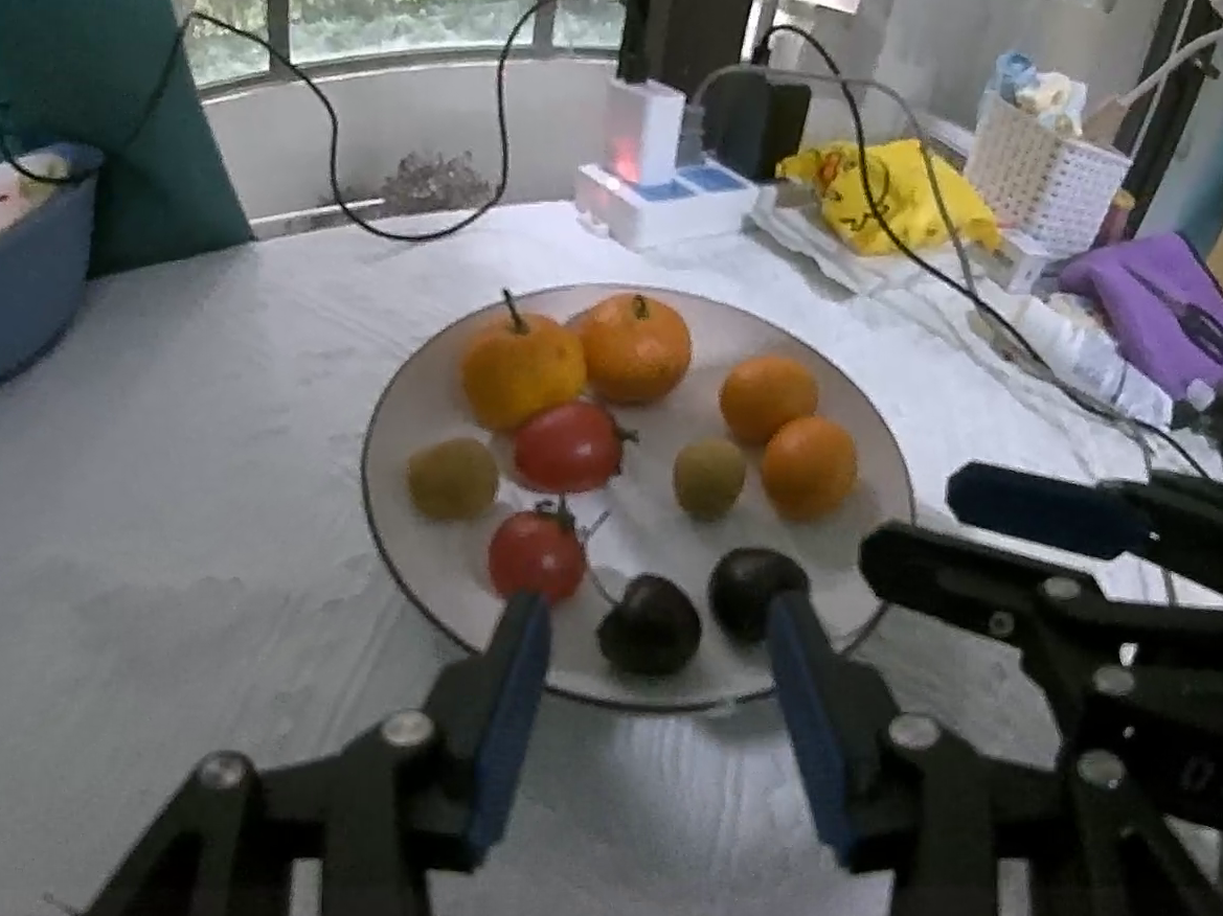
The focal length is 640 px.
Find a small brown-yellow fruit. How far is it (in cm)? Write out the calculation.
Location: (451, 480)
Edges: (440, 443), (466, 519)
Size in the image = sqrt((466 - 440)^2 + (519 - 443)^2) = 80 px
Physical size: about 2.4 cm
Depth = focal length * physical size / size in the image = 640 * 2.4 / 80 = 19.2 cm
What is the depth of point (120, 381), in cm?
21.3
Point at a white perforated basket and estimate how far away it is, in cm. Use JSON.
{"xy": [1050, 187], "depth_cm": 35.8}
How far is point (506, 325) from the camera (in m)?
0.21
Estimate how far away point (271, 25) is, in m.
1.20
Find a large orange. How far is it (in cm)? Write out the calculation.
Location: (806, 461)
Edges: (809, 417), (809, 520)
Size in the image = 520 - 417 = 103 px
Physical size: about 3.4 cm
Depth = focal length * physical size / size in the image = 640 * 3.4 / 103 = 21.1 cm
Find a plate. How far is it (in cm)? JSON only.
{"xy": [439, 566], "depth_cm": 16.9}
